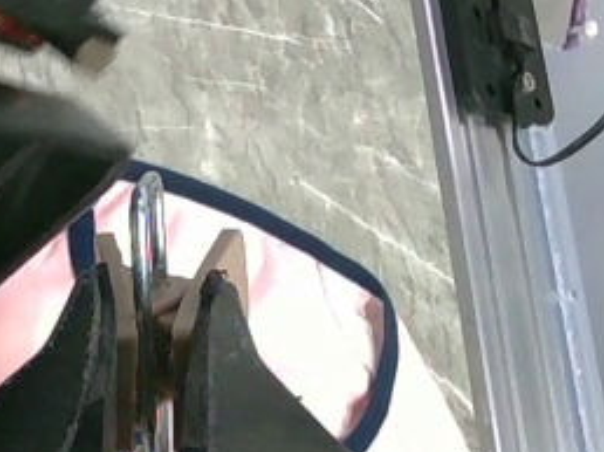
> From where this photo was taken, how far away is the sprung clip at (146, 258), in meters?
0.143 m
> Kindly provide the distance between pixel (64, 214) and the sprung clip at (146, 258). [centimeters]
4.3 cm
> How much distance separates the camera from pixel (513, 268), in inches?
17.2 in
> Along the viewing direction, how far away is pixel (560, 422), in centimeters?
43.2 cm
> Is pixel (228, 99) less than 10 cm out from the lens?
Nope
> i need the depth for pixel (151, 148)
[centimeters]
30.4 cm
